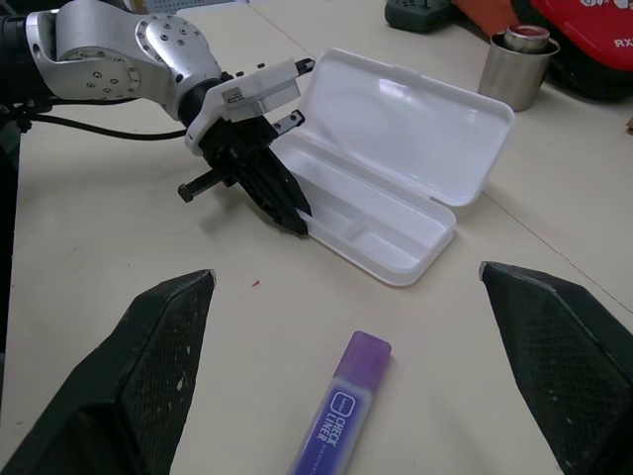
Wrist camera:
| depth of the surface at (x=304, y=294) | 280mm |
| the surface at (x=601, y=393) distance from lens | 61mm |
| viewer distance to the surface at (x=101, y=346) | 65mm |
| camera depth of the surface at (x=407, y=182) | 347mm |
